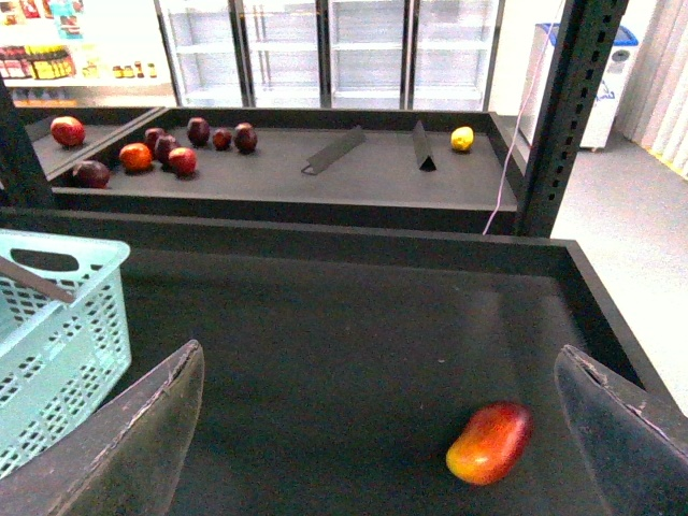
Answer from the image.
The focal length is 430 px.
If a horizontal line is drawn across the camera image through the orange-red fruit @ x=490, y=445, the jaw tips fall above it.
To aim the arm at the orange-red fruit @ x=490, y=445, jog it 146 mm to the right and 324 mm down.
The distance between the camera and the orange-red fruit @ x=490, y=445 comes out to 451 mm.
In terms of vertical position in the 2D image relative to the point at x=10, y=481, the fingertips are further up.
